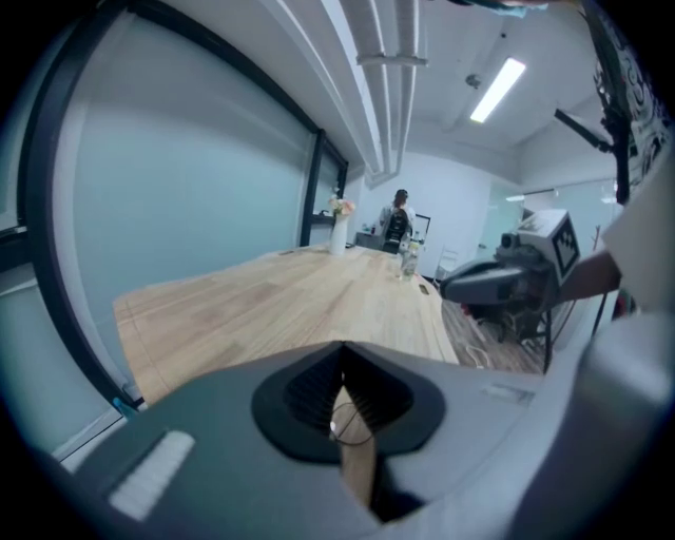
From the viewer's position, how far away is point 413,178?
9.889 feet

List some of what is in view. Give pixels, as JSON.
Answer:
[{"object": "glasses", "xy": [353, 425]}]

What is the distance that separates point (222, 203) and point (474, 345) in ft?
8.38

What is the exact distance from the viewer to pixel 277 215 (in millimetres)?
1297

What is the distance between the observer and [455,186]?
2741 mm

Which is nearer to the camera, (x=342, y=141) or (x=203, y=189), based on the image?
(x=203, y=189)

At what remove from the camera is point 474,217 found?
2714 millimetres

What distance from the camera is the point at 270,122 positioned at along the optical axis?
865 millimetres

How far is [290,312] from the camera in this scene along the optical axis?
13.79 inches

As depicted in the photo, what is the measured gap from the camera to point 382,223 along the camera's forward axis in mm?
2323

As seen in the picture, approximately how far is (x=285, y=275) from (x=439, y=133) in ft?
14.27

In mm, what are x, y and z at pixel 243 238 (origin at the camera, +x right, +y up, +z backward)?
(-668, 173, -1000)

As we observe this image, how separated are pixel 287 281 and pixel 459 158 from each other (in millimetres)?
4189

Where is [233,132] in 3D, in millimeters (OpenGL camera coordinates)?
(-608, 758, -655)

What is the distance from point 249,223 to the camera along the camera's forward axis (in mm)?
1017

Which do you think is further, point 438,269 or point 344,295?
point 438,269

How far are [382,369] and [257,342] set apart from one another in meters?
0.26

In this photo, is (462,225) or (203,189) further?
(462,225)
